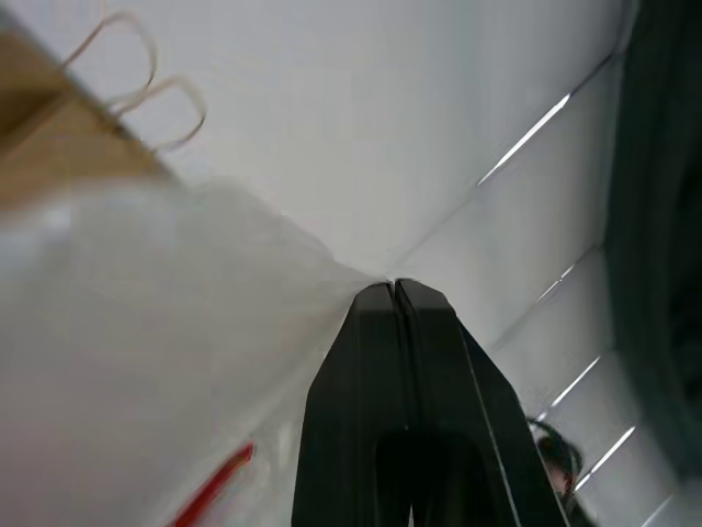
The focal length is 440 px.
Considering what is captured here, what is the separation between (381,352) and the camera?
64 mm

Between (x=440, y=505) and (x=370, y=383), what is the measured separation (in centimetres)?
1.9

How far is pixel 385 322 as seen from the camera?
0.070 meters

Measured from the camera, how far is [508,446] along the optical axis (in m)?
0.053

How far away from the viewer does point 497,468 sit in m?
0.052

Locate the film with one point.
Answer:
[166, 329]

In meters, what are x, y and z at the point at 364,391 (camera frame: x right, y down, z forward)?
(0.002, 0.017, 0.058)

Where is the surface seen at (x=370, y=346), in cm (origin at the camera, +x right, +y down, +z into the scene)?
(0.3, 1.2, 6.5)

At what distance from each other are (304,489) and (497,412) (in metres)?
0.026

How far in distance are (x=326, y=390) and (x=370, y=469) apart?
12 millimetres

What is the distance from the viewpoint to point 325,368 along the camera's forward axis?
0.210ft

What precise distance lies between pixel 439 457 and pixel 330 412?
0.049ft

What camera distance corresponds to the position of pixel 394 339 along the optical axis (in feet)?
0.218

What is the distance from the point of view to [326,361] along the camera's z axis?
0.065 m

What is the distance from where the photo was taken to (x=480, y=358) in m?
0.064
